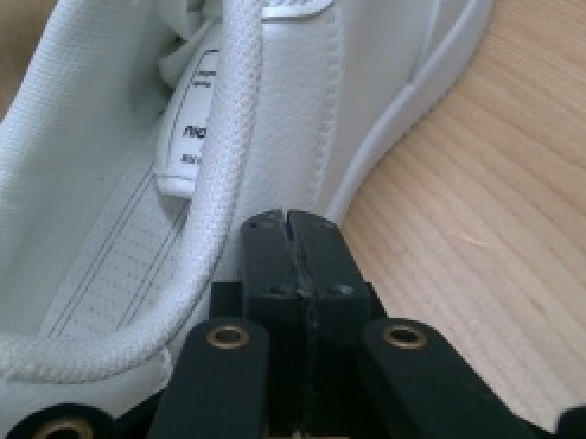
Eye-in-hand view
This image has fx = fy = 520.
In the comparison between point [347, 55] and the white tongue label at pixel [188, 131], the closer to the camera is point [347, 55].
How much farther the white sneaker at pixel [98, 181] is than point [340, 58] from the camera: 0.046 metres.
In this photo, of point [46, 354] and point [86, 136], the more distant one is point [86, 136].
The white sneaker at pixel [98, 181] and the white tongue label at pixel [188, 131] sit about 0.040 metres from each other.
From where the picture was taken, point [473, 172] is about 0.180 metres away.
